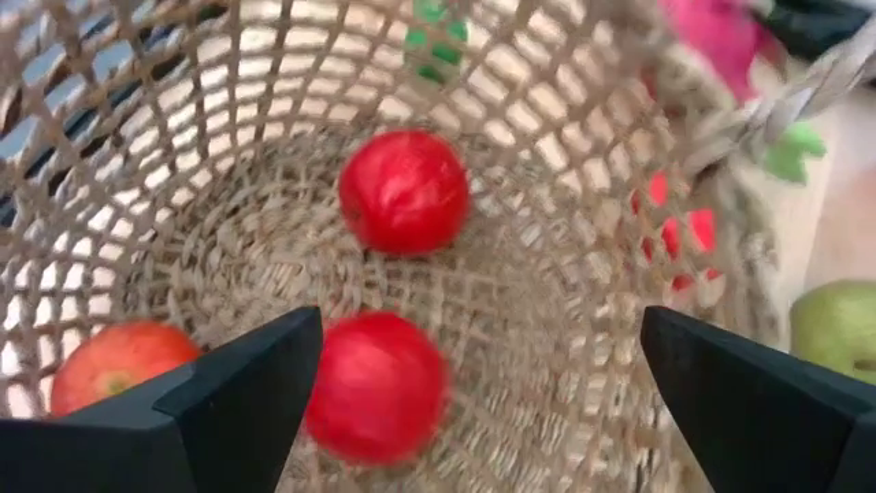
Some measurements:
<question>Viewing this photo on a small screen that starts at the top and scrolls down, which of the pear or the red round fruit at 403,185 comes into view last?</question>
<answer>The pear</answer>
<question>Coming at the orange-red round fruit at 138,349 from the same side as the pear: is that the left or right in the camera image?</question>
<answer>Right</answer>
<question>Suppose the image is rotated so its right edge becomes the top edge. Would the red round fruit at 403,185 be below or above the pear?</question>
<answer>Below</answer>
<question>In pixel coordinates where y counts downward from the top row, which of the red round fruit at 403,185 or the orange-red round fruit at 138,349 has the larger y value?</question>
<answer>The orange-red round fruit</answer>
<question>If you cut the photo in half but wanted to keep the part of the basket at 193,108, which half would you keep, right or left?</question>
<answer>Left</answer>
